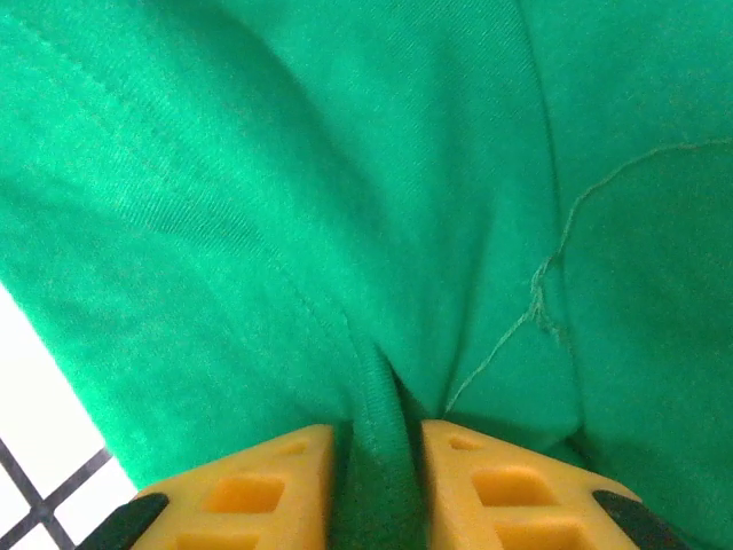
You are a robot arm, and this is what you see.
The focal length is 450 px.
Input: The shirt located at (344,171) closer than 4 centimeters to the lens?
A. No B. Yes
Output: A
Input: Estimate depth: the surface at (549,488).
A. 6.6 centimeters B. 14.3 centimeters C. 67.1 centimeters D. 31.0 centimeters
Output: A
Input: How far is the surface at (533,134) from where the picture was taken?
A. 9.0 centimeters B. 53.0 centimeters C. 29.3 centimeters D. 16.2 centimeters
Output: A
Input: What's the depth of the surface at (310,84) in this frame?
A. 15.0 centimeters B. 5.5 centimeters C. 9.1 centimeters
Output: C
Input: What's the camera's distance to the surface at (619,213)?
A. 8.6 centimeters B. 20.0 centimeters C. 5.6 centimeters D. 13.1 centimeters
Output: A
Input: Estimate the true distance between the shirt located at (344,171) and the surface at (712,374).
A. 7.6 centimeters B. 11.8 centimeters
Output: A
